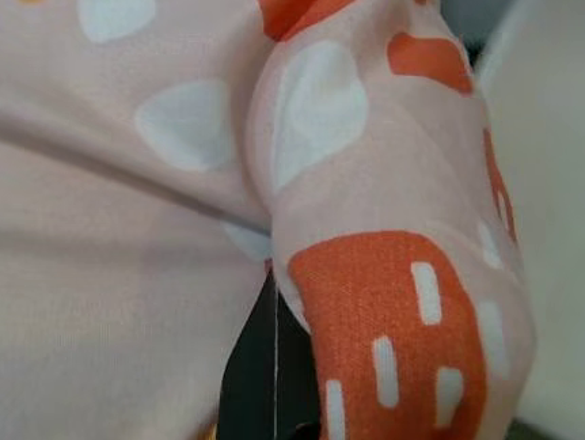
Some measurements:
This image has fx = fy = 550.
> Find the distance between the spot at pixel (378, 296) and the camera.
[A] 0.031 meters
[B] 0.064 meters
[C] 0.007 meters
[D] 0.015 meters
B
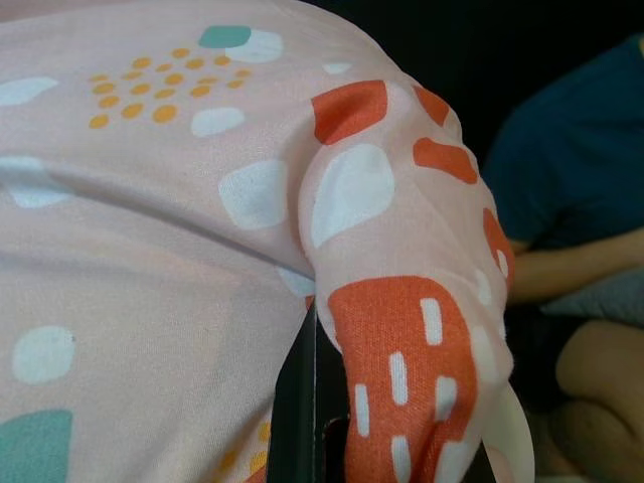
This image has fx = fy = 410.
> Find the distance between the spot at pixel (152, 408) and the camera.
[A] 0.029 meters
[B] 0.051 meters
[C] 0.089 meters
C
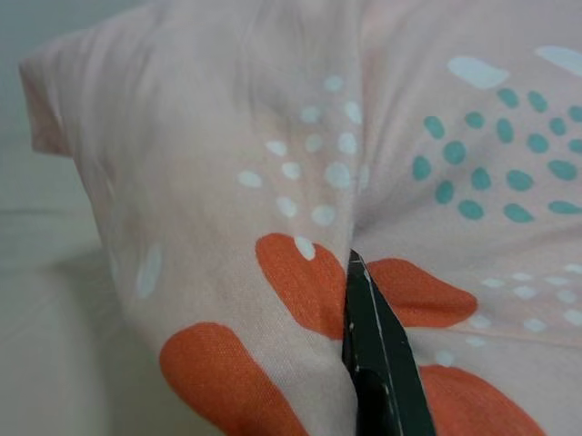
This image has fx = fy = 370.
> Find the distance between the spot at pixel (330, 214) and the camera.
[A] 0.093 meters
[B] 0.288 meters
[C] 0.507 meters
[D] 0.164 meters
A
